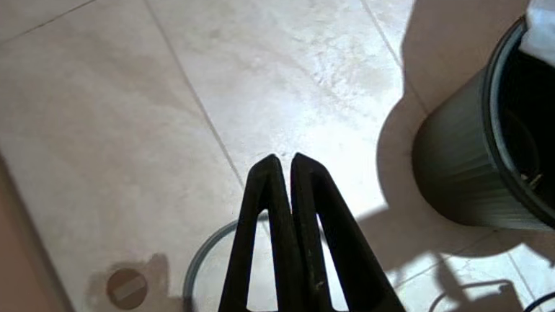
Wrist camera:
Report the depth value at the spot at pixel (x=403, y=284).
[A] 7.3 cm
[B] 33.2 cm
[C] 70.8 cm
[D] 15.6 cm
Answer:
C
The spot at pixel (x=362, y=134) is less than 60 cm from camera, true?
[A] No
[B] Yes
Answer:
A
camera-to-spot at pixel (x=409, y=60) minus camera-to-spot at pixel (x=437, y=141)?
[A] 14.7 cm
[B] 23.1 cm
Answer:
A
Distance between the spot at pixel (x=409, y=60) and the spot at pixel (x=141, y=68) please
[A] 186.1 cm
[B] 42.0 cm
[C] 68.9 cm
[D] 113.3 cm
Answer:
B
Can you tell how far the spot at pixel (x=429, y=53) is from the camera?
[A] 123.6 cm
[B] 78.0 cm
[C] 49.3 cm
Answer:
B
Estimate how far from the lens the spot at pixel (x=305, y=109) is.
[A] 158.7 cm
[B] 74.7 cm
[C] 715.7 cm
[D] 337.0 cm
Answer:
B
